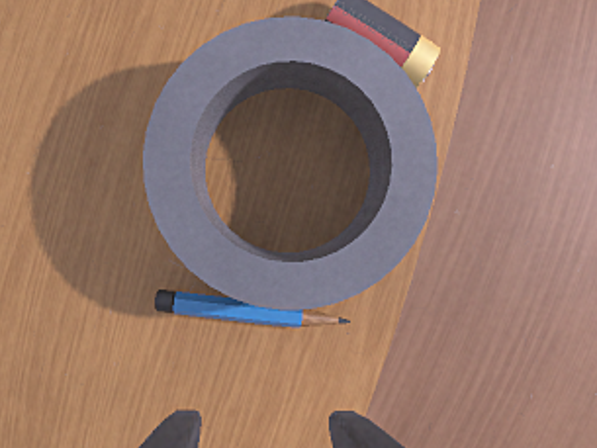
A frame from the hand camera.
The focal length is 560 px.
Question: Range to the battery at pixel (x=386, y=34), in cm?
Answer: 22.8

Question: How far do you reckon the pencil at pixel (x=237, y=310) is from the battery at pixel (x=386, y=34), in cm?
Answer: 13.7

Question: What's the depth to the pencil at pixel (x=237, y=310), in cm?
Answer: 24.4

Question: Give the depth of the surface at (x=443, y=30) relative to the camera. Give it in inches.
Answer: 10.1

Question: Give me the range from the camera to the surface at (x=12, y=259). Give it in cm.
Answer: 24.8

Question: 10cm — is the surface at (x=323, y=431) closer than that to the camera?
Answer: No.

